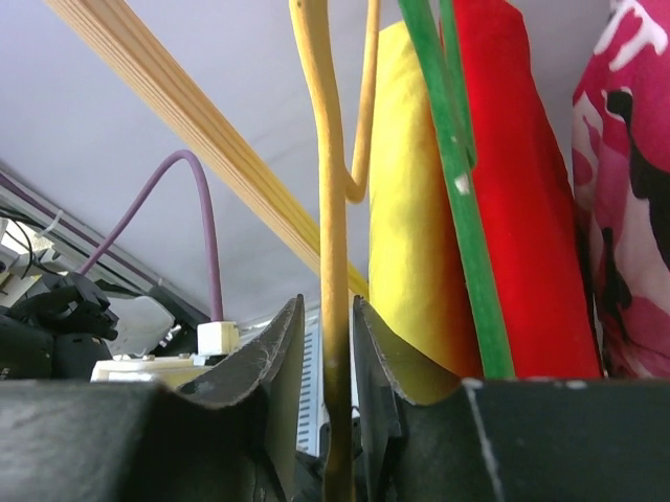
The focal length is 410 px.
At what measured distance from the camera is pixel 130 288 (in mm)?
622

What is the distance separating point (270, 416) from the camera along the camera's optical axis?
0.265 feet

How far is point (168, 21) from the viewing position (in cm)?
36.1

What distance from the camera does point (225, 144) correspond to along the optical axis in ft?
0.64

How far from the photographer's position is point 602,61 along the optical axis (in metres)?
0.23

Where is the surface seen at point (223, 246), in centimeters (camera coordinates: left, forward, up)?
(16.1, 60.2, 0.8)

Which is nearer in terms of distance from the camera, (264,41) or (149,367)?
(149,367)

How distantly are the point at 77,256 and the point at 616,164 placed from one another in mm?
612

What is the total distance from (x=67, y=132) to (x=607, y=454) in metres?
0.53

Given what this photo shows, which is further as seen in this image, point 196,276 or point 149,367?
point 196,276

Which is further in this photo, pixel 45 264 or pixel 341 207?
pixel 45 264

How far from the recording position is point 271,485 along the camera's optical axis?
0.274 ft

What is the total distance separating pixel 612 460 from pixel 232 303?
2.361 feet

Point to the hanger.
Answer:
[333, 209]

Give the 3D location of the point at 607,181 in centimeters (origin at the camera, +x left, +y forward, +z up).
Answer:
(-16.7, 24.6, 4.3)

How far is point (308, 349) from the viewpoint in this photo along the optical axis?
2.129 feet

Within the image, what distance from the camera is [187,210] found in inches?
21.16

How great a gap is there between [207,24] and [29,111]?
219 millimetres
